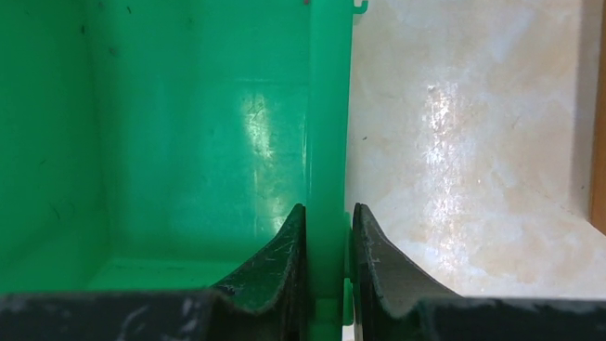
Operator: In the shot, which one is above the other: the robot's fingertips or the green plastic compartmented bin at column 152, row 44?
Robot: the green plastic compartmented bin at column 152, row 44
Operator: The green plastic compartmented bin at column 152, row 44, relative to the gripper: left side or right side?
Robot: left
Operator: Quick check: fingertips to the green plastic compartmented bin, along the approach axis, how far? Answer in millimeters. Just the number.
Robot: 66
